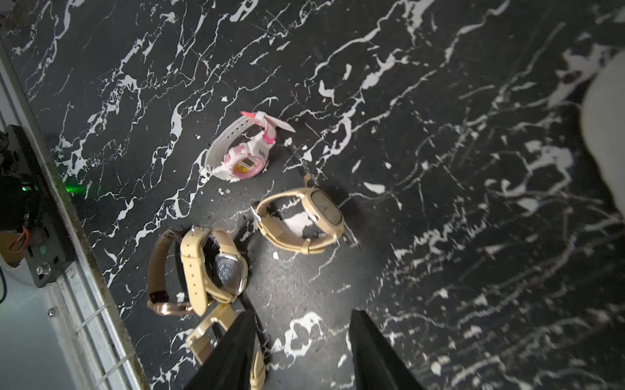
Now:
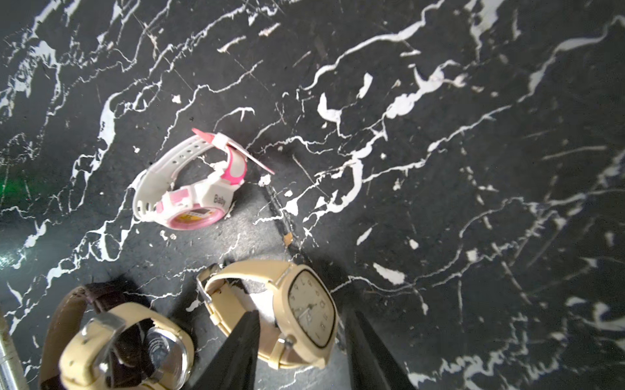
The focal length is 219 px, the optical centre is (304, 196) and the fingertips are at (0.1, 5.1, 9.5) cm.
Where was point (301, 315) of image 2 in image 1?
[321, 209]
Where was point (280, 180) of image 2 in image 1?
[298, 140]
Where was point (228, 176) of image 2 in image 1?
[266, 137]
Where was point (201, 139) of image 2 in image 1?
[246, 118]
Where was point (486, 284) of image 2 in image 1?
[435, 182]
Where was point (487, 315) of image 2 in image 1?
[439, 201]
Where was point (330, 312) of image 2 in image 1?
[338, 213]
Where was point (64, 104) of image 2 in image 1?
[144, 115]
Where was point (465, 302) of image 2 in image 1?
[424, 196]
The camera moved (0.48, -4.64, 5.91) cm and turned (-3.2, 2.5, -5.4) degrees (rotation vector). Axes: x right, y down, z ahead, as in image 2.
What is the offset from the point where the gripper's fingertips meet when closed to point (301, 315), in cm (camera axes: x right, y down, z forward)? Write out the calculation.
In image 1: (321, 209)
Lens distortion: small
Without the rotation = (321, 209) rotated by (3.2, -2.5, 5.4) degrees = (311, 198)
Shift in y = 198 − 315 = -117 px
Pixels from centre = 198 − 196 = 2 px
Depth = (focal length × move down − pixels from centre × move ahead) / shift = (219 × (-4.64) − 2 × 5.91) / (-117) = (-1016.16 − 11.82) / (-117) = -1027.98 / (-117) = 8.8 cm
Right of the camera ≈ -0.1 cm
Down from the camera ≈ 4.5 cm
From the fingertips = (right, down, depth) − fingertips = (-0.1, 4.5, 8.8) − (0.1, 5.1, 9.5) = (-0.2, -0.6, -0.7) cm
Would closing now pinch that exact spot? yes
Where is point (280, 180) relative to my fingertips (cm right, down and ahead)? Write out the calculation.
In image 1: (298, 140)
Lens distortion: small
Without the rotation = (298, 140) rotated by (3.2, -2.5, 5.4) degrees = (294, 126)
Shift in y = 126 − 180 = -54 px
Pixels from centre = 126 − 196 = -70 px
Depth = (focal length × move down − pixels from centre × move ahead) / shift = (219 × (-4.64) − (-70) × 5.91) / (-54) = (-1016.16 − (-413.7)) / (-54) = -602.46 / (-54) = 11.2 cm
Right of the camera = (x − centre x) × depth / focal length = (280 − 304) × 11.2 / 219 = -1.2 cm
Down from the camera = (y − centre y) × depth / focal length = (180 − 196) × 11.2 / 219 = -0.8 cm
From the fingertips = (right, down, depth) − fingertips = (-1.2, -0.8, 11.2) − (0.1, 5.1, 9.5) = (-1.3, -5.9, 1.7) cm
Would closing now pinch that exact spot? no
